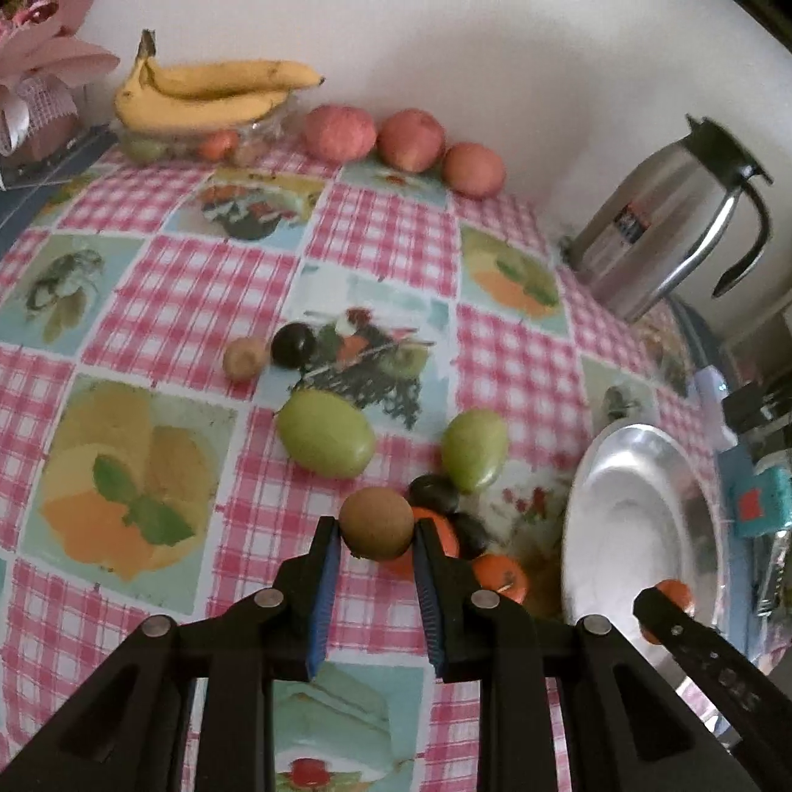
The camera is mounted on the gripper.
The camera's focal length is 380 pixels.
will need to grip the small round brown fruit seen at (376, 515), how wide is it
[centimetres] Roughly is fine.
Probably around 2 centimetres.
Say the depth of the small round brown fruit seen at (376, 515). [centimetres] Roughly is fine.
It's roughly 11 centimetres from the lens.
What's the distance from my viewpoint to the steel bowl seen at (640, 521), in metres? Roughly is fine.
Roughly 0.25 metres from the viewpoint.
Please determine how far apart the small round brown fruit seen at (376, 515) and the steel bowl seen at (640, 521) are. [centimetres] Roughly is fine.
Roughly 27 centimetres.
